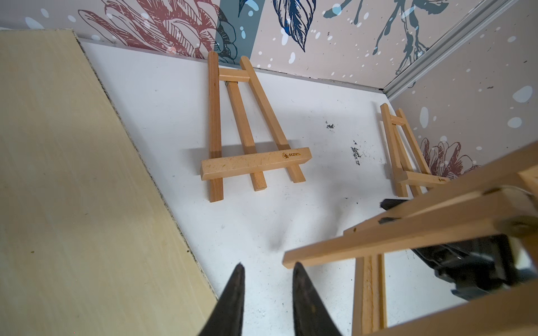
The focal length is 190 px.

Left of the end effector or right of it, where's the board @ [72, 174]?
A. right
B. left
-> B
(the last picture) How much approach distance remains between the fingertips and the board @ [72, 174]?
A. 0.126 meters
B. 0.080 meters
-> A
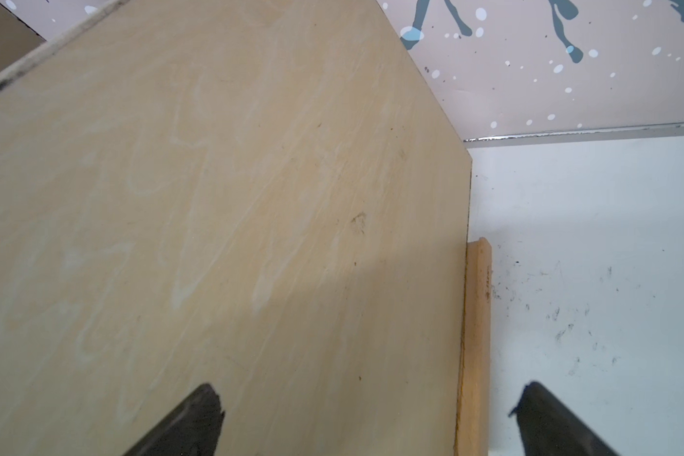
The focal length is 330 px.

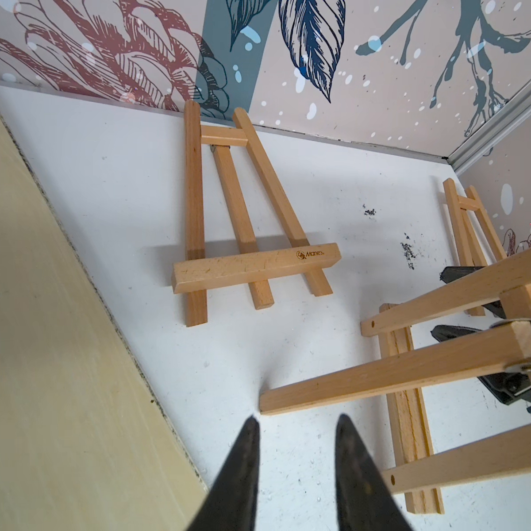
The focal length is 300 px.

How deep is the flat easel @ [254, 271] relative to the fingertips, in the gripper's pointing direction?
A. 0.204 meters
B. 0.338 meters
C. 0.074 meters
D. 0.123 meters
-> A
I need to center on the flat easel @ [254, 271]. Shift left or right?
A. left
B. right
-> A
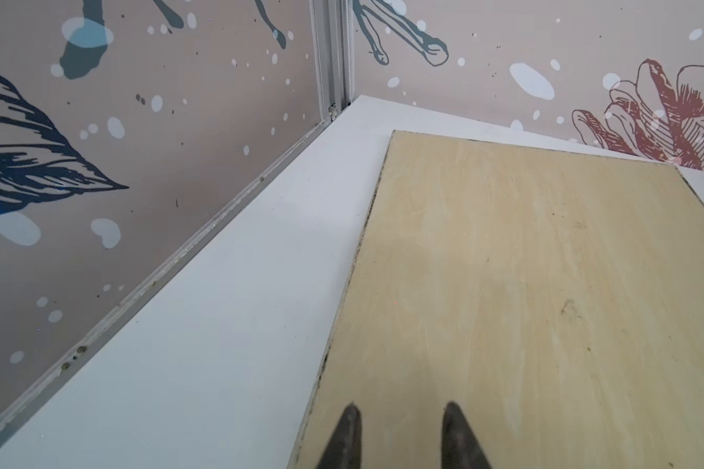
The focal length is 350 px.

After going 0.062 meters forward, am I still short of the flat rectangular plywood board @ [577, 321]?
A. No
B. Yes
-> B
